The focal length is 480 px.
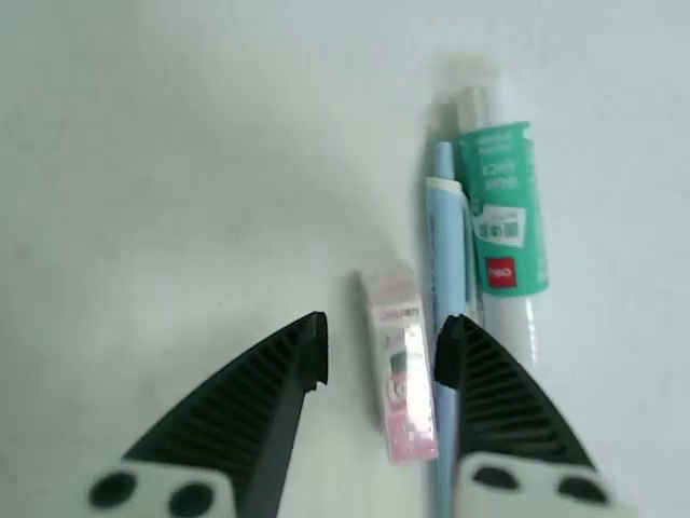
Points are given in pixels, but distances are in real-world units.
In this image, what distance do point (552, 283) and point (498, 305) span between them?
0.98 inches

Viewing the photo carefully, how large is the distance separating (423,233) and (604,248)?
0.206 feet

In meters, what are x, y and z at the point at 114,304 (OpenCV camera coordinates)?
(-0.077, 0.015, 0.157)

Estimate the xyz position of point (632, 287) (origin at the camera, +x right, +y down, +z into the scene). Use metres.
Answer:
(0.096, 0.010, 0.170)

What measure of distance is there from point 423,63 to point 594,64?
56 millimetres

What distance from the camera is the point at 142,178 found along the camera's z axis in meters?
0.15

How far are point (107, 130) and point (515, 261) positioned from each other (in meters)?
0.13

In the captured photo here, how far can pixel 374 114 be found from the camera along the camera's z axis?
0.15 m

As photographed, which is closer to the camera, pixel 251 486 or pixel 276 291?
pixel 251 486

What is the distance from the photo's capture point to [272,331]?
163mm

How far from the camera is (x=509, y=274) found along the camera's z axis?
0.15 m

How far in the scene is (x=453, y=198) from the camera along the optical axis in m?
0.15

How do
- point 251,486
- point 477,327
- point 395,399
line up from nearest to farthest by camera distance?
point 251,486 → point 477,327 → point 395,399

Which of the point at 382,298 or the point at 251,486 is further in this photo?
the point at 382,298

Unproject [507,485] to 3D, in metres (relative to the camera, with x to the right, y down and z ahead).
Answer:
(0.023, 0.034, 0.074)

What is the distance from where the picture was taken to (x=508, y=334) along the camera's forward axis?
15.9 centimetres

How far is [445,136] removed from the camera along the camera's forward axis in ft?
0.51

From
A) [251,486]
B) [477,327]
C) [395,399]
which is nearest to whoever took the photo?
[251,486]

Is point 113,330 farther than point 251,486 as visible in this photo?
Yes

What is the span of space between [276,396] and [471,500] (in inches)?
1.77

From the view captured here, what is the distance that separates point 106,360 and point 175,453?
92 mm

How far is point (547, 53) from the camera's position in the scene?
15.5 centimetres

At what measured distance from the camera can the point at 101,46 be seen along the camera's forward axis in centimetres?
14.6
